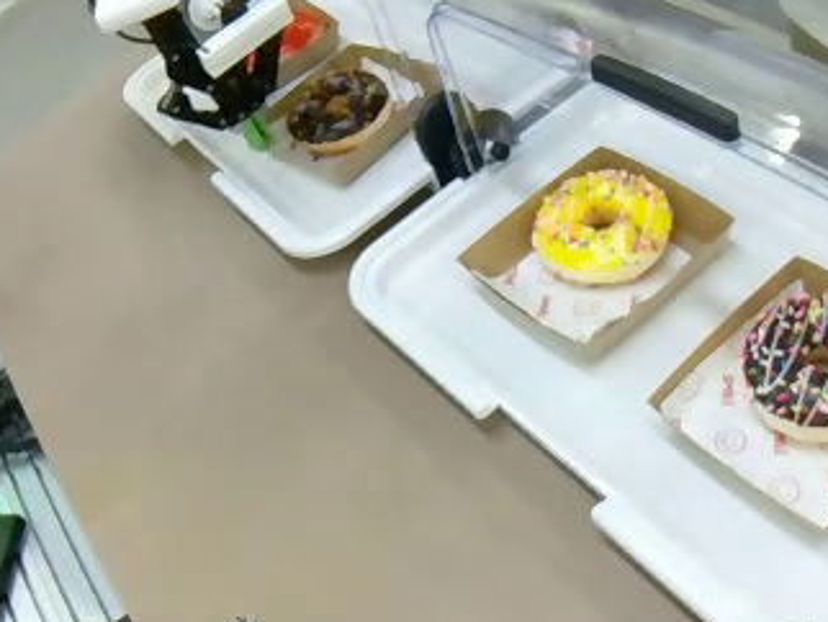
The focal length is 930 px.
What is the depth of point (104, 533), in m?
0.623
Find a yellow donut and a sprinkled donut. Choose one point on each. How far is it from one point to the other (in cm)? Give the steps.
Yellow donut: at (605, 219), depth ≈ 62.3 cm
Sprinkled donut: at (821, 353), depth ≈ 49.9 cm
Difference across the image ≈ 14.2 cm
Depth difference = 62.3 - 49.9 = 12.4 cm
Total distance = sqrt(difference across the image^2 + depth difference^2) = sqrt(14.2^2 + 12.4^2) = 18.9 cm
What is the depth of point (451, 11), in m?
0.542
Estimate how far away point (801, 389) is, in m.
0.492
